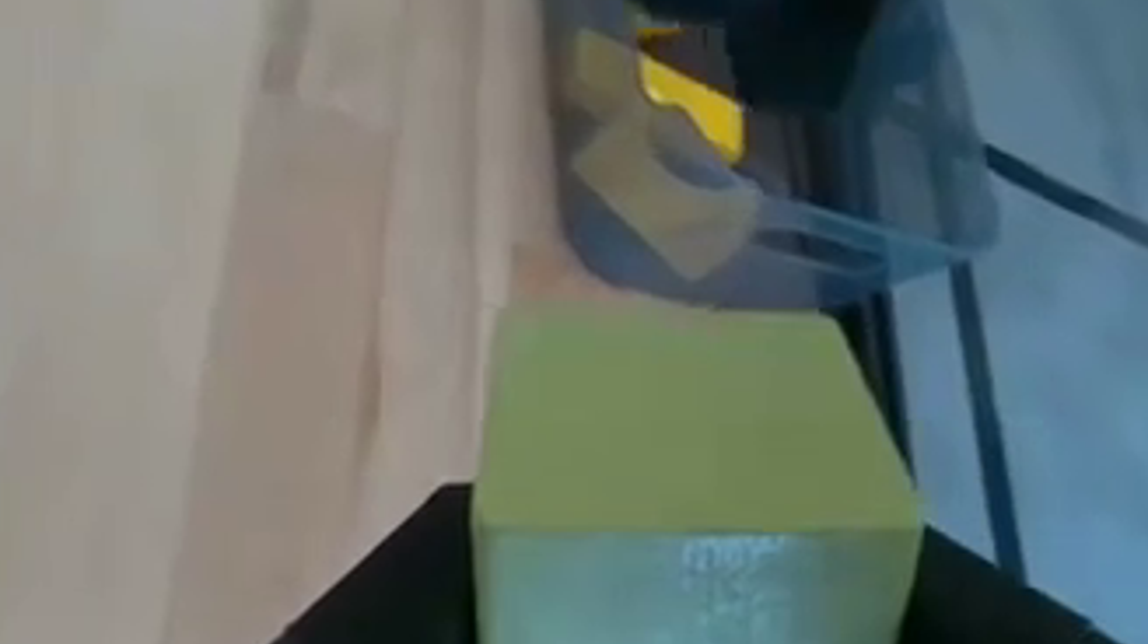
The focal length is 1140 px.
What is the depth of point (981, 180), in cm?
40.2
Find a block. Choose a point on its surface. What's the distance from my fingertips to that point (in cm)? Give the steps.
Where the fingertips would meet: pixel (654, 570), depth: about 10.9 cm
Block: pixel (698, 505), depth: about 7.9 cm
Forward = object depth - fingertip depth = 7.9 - 10.9 = -3.0 cm
Right of the fingertips: about 0.0 cm
Down from the fingertips: about -0.9 cm
Total distance = sqrt(forward^2 + right^2 + down^2) = sqrt((-3.0)^2 + 0.0^2 + (-0.9)^2) = 3.1 cm
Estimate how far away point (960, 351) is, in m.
1.936
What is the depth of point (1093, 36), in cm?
265.4
